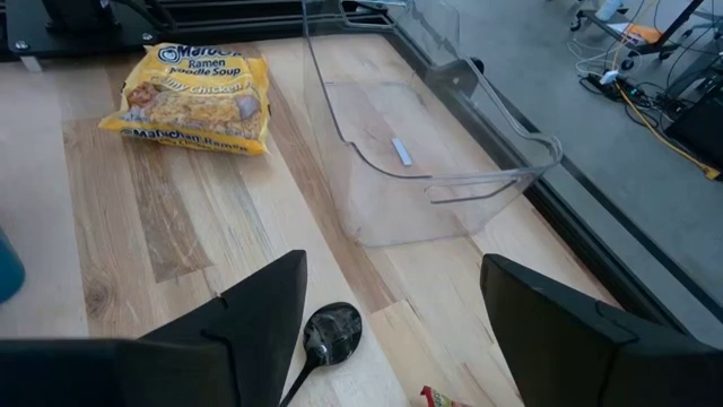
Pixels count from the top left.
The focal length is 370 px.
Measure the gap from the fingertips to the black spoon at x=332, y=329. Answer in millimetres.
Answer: 172 mm
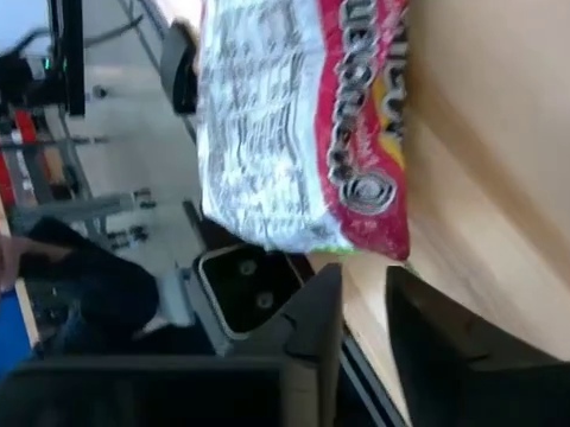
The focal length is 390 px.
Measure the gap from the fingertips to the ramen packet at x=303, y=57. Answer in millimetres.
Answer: 66 mm
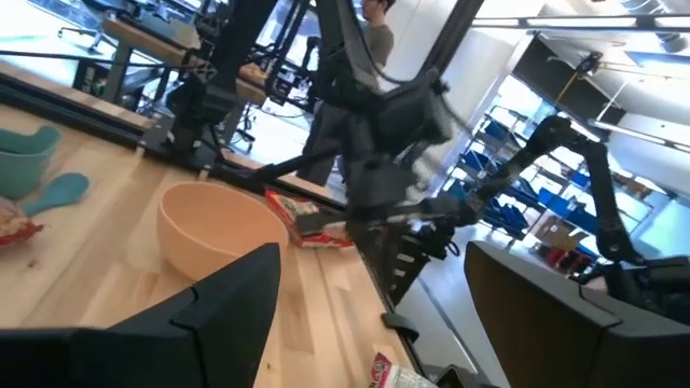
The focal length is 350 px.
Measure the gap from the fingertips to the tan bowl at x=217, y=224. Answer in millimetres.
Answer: 390 mm
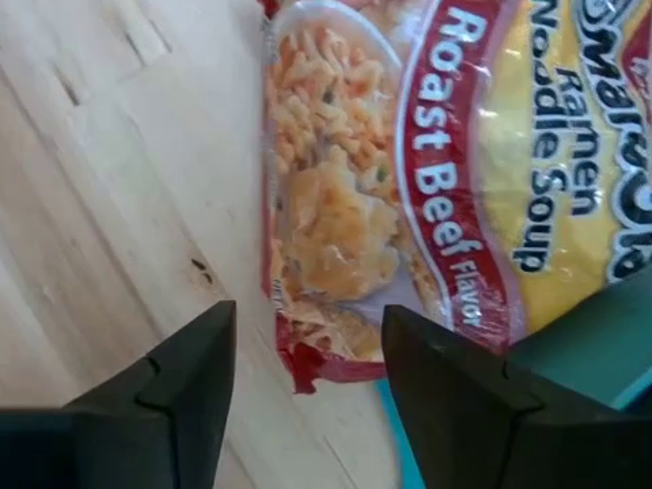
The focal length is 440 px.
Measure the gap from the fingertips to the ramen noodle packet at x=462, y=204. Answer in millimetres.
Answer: 46 mm
